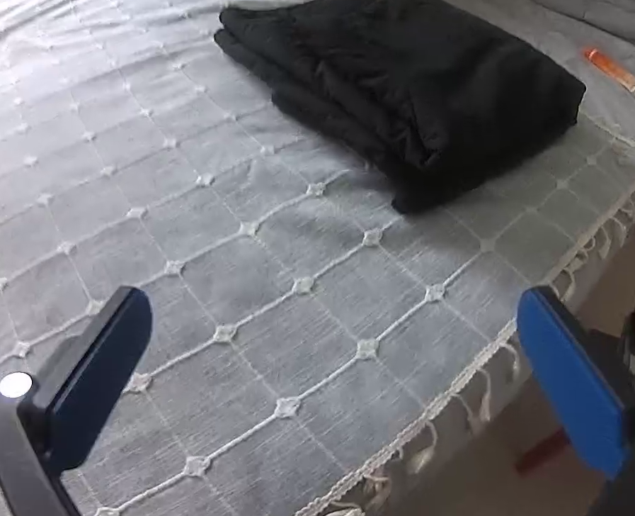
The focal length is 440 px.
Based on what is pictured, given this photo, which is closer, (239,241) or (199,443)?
(199,443)

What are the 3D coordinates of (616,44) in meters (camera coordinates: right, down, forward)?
(0.552, -0.364, 0.591)

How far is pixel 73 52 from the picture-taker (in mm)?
440

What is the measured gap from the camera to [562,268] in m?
0.298

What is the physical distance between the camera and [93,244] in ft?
0.930

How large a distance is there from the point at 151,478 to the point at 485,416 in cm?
18.8

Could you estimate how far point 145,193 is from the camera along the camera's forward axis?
0.316 m

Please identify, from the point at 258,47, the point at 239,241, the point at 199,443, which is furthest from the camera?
the point at 258,47

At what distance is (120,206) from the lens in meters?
0.306

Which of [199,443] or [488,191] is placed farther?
[488,191]

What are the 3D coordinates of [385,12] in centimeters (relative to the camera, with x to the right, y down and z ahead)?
(7.8, -27.9, 44.2)

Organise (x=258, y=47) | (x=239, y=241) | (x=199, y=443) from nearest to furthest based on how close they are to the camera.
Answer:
(x=199, y=443)
(x=239, y=241)
(x=258, y=47)

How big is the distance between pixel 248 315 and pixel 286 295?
1.07 inches

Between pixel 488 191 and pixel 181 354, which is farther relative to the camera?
pixel 488 191

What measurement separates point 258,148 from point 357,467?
10.00 inches

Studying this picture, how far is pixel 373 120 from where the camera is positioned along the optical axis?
34.4 centimetres

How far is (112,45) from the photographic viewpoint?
45.3 cm

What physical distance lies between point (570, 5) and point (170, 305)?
883mm

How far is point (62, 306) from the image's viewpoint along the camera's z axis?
25.1cm

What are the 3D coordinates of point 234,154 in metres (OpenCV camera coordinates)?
(-0.068, -0.083, 0.347)

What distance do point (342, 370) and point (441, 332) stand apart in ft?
0.215

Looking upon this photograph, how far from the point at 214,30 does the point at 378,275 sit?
15.30 inches

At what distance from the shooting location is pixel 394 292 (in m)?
0.279
